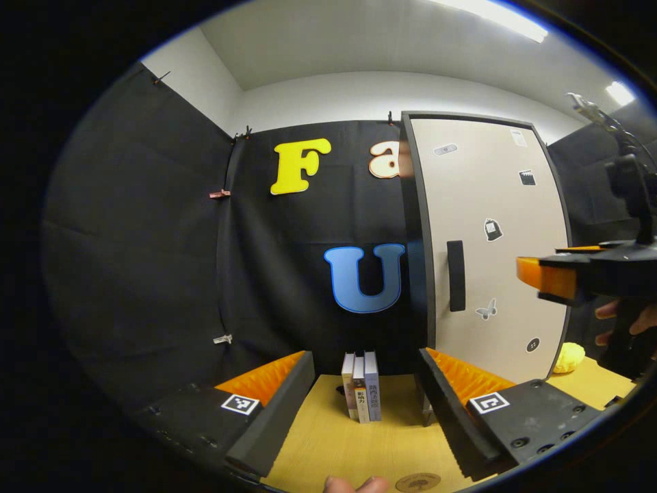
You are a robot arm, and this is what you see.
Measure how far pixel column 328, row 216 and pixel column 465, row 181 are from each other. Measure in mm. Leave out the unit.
606
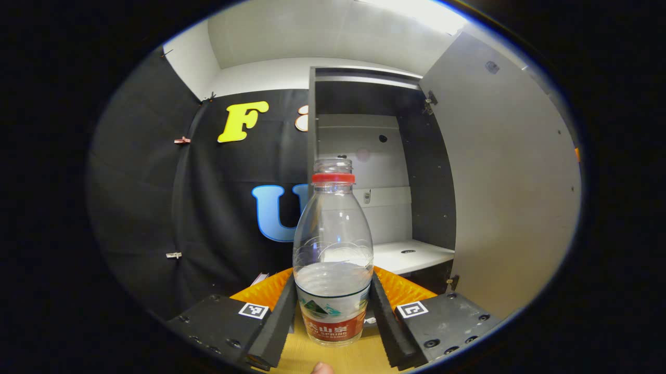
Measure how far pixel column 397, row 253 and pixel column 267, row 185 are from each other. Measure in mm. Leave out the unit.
642
